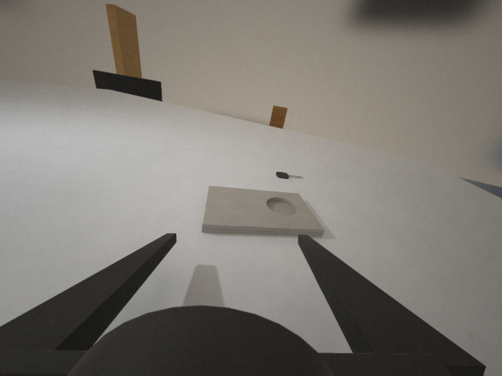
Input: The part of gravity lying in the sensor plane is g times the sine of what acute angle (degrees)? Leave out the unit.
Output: 63
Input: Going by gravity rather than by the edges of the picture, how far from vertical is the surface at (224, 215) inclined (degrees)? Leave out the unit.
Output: 90
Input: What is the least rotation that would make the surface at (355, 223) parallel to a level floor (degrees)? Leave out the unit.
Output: 0
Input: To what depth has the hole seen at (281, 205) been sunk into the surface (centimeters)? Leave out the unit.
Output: 0.7
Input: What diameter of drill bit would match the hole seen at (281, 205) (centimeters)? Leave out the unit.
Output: 4.0
